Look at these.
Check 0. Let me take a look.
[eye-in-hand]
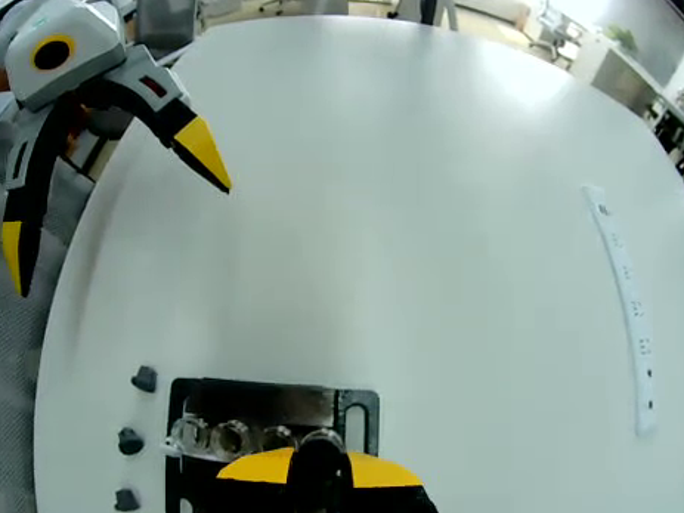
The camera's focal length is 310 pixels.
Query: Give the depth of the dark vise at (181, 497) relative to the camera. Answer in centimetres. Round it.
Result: 14
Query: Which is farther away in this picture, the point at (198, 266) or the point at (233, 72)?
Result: point at (233, 72)
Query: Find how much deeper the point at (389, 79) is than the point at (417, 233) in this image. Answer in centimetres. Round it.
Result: 12
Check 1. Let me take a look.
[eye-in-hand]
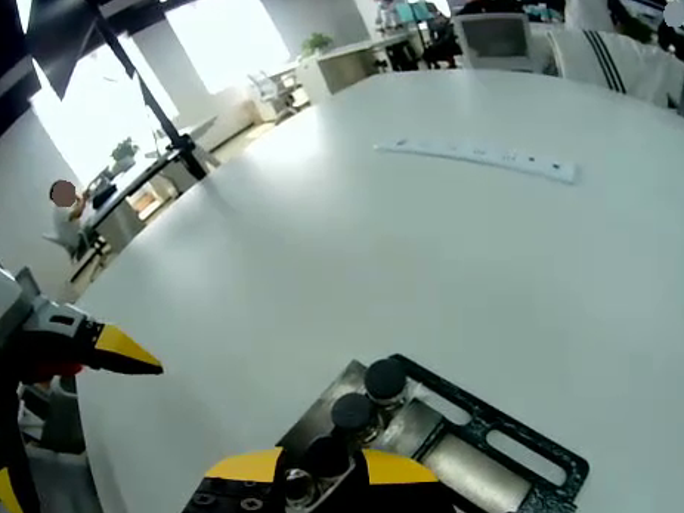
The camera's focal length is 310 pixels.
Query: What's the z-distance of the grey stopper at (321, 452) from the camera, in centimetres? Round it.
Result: 12
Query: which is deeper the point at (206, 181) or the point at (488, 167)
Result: point at (206, 181)
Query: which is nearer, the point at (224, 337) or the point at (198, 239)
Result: point at (224, 337)
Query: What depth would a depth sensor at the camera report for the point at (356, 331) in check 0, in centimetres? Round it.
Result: 21
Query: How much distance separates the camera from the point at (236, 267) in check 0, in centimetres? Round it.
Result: 22
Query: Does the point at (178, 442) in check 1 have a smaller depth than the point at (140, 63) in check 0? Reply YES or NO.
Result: NO
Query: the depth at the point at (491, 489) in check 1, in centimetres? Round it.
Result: 11
